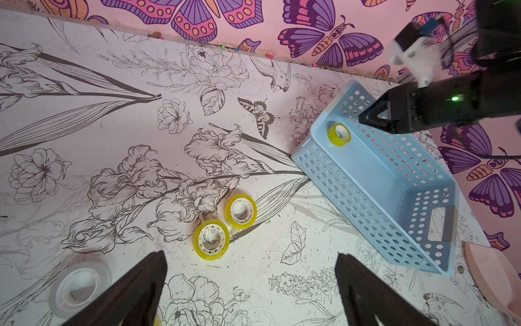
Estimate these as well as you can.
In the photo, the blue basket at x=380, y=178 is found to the right of the gripper.
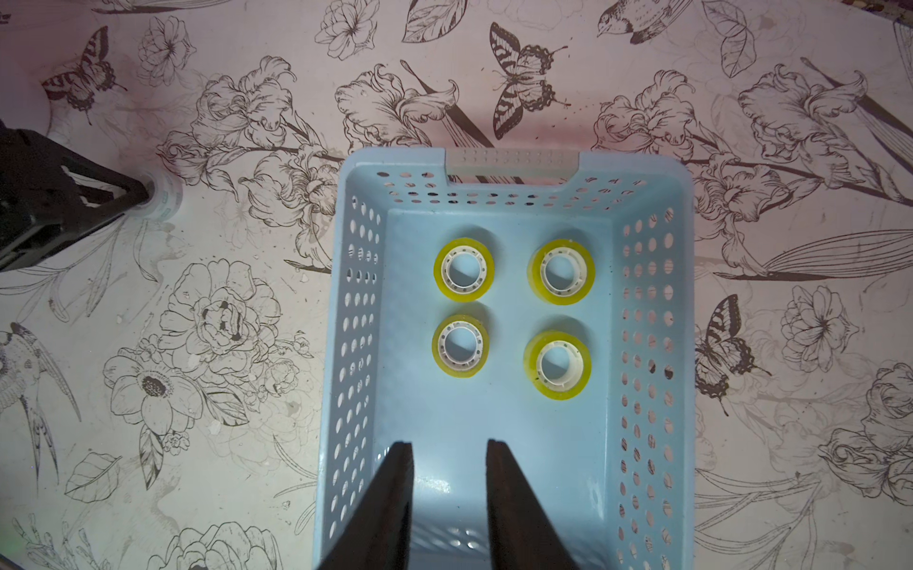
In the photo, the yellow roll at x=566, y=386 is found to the right of the gripper.
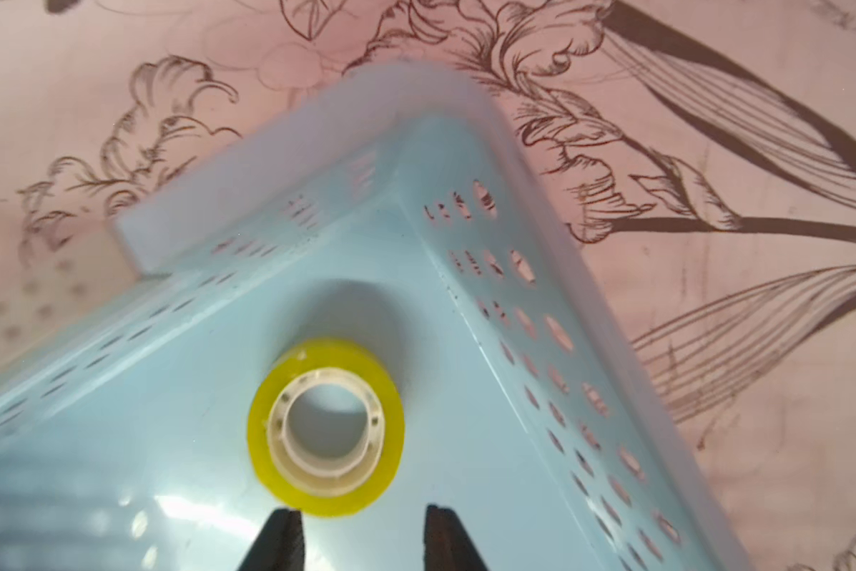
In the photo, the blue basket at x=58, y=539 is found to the left of the gripper.
